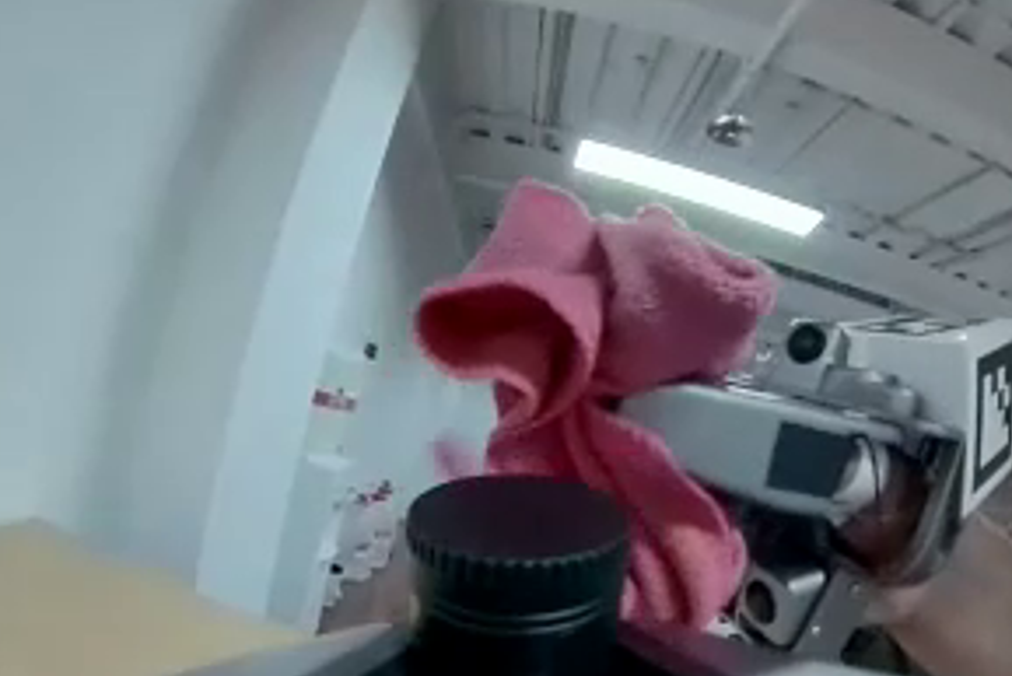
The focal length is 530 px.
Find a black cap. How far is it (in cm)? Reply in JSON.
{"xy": [520, 558], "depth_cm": 7.9}
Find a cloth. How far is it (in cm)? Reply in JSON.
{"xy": [572, 271], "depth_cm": 14.4}
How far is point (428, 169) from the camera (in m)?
3.31
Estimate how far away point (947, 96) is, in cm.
145.0
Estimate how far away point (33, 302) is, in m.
0.83
